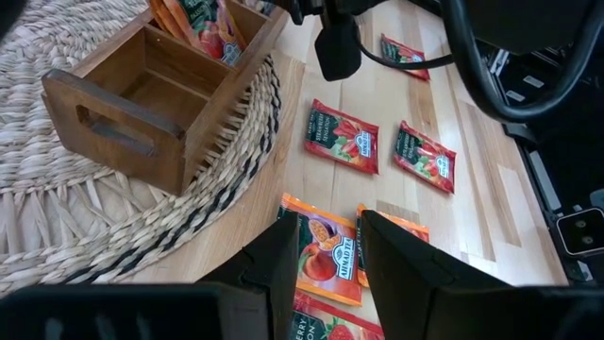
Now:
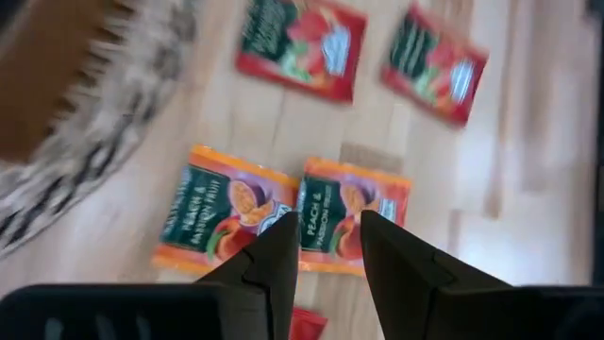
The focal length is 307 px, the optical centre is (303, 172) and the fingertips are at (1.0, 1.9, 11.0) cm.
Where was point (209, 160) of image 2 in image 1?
[293, 204]
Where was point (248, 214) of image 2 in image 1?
[324, 242]
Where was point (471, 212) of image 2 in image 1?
[474, 255]
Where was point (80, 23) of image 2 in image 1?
[219, 118]
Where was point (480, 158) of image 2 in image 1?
[469, 217]
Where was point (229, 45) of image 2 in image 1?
[298, 137]
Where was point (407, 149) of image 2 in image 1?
[419, 208]
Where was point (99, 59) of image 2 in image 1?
[226, 139]
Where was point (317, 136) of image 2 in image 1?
[360, 195]
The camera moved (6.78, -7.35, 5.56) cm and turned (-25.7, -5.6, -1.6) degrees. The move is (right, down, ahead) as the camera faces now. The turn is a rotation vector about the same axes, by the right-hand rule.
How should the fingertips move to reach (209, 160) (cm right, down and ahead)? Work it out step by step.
In image 1: (293, 204)
Lens distortion: small
With the camera's turn undone = (293, 204) rotated by (25.7, 5.6, 1.6) degrees = (325, 62)
Parallax in x = 325 - 209 = 116 px
Pixels from centre = 325 - 303 = 22 px
Depth = (focal length · move right - pixels from centre · move ahead) / parallax = (307 · 6.78 - 22 · 5.56) / 116 = (2081.46 - 122.32) / 116 = 1959.14 / 116 = 16.9 cm
Right of the camera = (x - centre x) · depth / focal length = (209 - 303) · 16.9 / 307 = -5.2 cm
Down from the camera = (y - centre y) · depth / focal length = (160 - 172) · 16.9 / 307 = -0.7 cm
From the fingertips = (right, down, depth) - fingertips = (-5.2, -0.7, 16.9) - (1.0, 1.9, 11.0) = (-6.2, -2.6, 5.9) cm
Is that point where the fingertips would close? no
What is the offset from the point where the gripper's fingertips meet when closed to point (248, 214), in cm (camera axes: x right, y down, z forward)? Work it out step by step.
In image 1: (324, 242)
Lens distortion: small
With the camera's turn undone = (324, 242) rotated by (25.7, 5.6, 1.6) degrees = (355, 103)
Parallax in y = 103 - 214 = -111 px
Pixels from centre = 103 - 172 = -69 px
Depth = (focal length · move down - pixels from centre · move ahead) / parallax = (307 · (-7.35) - (-69) · 5.56) / (-111) = (-2256.45 - (-383.64)) / (-111) = -1872.81 / (-111) = 16.9 cm
Right of the camera = (x - centre x) · depth / focal length = (248 - 303) · 16.9 / 307 = -3.0 cm
Down from the camera = (y - centre y) · depth / focal length = (214 - 172) · 16.9 / 307 = 2.3 cm
From the fingertips = (right, down, depth) - fingertips = (-3.0, 2.3, 16.9) - (1.0, 1.9, 11.0) = (-4.0, 0.4, 5.9) cm
Is that point where the fingertips would close? no
